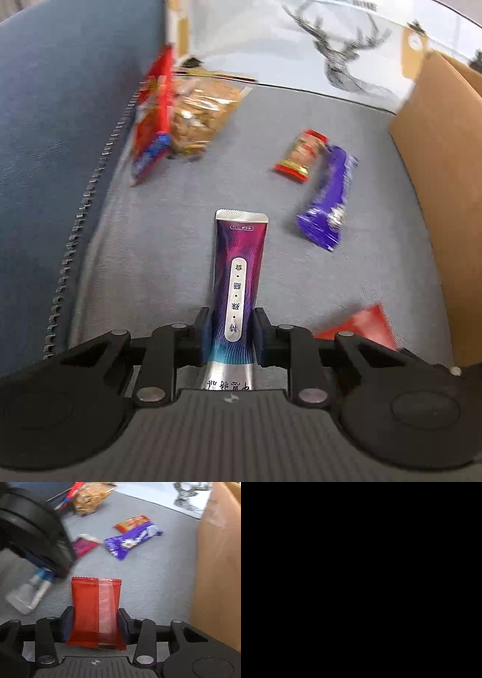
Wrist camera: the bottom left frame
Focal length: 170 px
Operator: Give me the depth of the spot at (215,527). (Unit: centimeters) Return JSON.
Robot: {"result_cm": 19.6}
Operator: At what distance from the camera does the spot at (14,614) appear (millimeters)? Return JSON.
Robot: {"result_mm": 163}
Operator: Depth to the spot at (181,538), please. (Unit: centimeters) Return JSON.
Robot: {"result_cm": 29.5}
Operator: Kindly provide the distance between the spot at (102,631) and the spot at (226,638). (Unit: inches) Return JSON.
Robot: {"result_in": 3.9}
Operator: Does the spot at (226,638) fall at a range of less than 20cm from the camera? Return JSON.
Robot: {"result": true}
